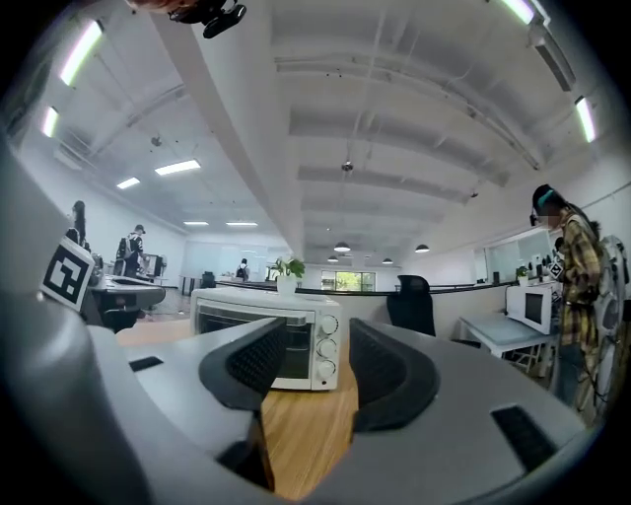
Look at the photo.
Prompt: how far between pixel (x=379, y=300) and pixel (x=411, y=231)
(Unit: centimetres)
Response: 577.1 cm

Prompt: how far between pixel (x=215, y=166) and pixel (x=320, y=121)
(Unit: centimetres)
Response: 275.2 cm

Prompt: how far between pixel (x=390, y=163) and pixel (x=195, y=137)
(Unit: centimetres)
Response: 413.0 cm

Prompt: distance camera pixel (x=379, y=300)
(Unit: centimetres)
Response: 99.9 cm

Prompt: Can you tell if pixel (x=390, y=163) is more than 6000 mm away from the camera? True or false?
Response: false

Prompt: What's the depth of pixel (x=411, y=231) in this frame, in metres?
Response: 5.507 m

